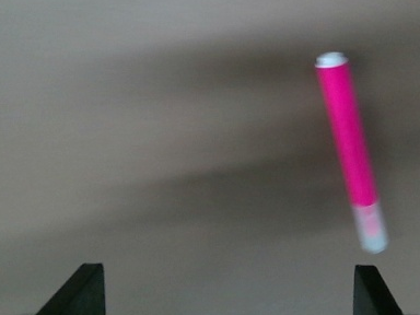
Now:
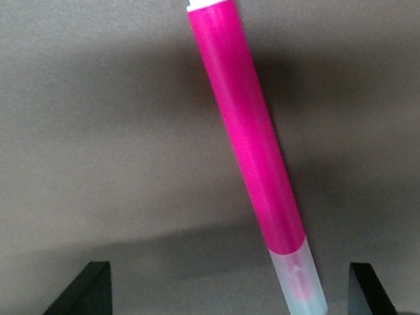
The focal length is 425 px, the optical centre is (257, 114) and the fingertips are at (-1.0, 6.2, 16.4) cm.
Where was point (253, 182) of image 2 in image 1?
[347, 163]
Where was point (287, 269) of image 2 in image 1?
[362, 215]
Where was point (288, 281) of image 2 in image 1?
[362, 223]
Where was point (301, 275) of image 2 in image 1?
[373, 219]
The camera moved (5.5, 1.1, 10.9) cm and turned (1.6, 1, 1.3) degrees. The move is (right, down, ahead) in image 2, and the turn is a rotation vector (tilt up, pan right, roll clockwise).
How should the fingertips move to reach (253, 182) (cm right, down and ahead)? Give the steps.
Match in image 1: (347, 163)
Lens distortion: small
With the camera's turn undone = (347, 163) rotated by (-1.6, -1, -1.3) degrees = (341, 173)
Shift in x = 341 - 253 = 88 px
Pixels from centre = 341 - 257 = 84 px
Depth = (focal length · move right - pixels from centre · move ahead) / shift = (425 · 5.5 - 84 · 10.9) / 88 = (2337.5 - 915.6) / 88 = 1421.9 / 88 = 16.2 cm
Right of the camera = (x - centre x) · depth / focal length = (253 - 257) · 16.2 / 425 = -0.2 cm
Down from the camera = (y - centre y) · depth / focal length = (182 - 114) · 16.2 / 425 = 2.6 cm
From the fingertips = (right, down, depth) - fingertips = (-0.2, 2.6, 16.2) - (-1.0, 6.2, 16.4) = (0.8, -3.6, -0.2) cm
Would closing now pinch that exact spot? no
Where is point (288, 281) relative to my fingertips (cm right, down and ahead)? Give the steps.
Match in image 1: (362, 223)
Lens distortion: small
With the camera's turn undone = (362, 223) rotated by (-1.6, -1, -1.3) degrees = (358, 233)
Shift in x = 358 - 288 = 70 px
Pixels from centre = 358 - 257 = 101 px
Depth = (focal length · move right - pixels from centre · move ahead) / shift = (425 · 5.5 - 101 · 10.9) / 70 = (2337.5 - 1100.9) / 70 = 1236.6 / 70 = 17.7 cm
Right of the camera = (x - centre x) · depth / focal length = (288 - 257) · 17.7 / 425 = 1.3 cm
Down from the camera = (y - centre y) · depth / focal length = (281 - 114) · 17.7 / 425 = 7.0 cm
From the fingertips = (right, down, depth) - fingertips = (1.3, 7.0, 17.7) - (-1.0, 6.2, 16.4) = (2.3, 0.8, 1.3) cm
Would closing now pinch that exact spot? maybe
